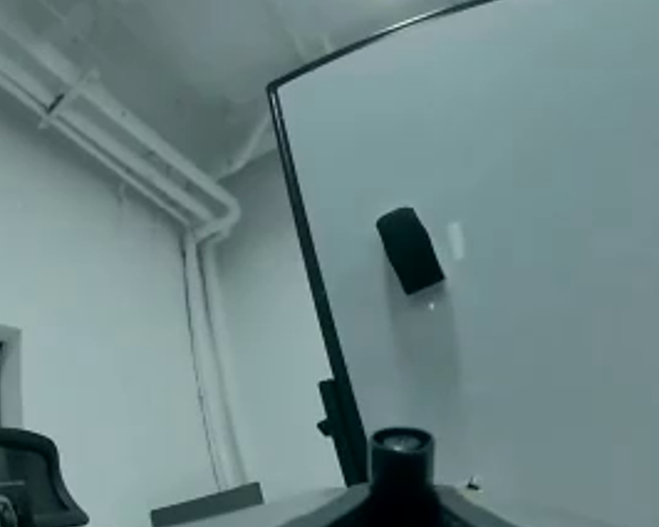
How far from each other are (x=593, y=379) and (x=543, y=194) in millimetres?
244

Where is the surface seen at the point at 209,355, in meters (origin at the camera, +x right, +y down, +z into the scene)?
(-0.819, 0.601, 2.470)

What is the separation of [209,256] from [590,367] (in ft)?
9.242

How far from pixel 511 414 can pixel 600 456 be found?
11.3 cm

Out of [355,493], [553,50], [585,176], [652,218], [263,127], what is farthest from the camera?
[263,127]

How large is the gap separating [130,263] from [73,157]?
0.701 meters

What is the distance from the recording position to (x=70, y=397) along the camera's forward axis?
1483mm

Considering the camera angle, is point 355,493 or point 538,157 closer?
point 355,493

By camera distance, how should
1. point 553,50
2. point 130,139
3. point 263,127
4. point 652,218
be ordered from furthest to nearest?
1. point 263,127
2. point 130,139
3. point 553,50
4. point 652,218

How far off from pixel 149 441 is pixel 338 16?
283.2 centimetres

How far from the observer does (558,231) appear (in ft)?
1.348

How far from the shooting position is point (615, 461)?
297mm

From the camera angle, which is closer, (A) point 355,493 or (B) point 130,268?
(A) point 355,493

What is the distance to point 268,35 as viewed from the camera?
2421 mm

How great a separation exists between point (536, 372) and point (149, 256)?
8.073 ft

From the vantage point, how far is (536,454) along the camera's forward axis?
1.103 ft

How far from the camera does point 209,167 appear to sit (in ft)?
9.396

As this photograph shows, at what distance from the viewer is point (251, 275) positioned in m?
2.752

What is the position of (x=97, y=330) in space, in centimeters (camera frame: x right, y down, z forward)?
(-118.1, 31.1, 178.5)

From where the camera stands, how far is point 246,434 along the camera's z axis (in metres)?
2.337

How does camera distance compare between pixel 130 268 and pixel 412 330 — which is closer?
pixel 412 330

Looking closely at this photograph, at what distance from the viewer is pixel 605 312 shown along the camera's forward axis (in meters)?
0.356

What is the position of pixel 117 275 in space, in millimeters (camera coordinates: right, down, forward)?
(-1209, 52, 2063)
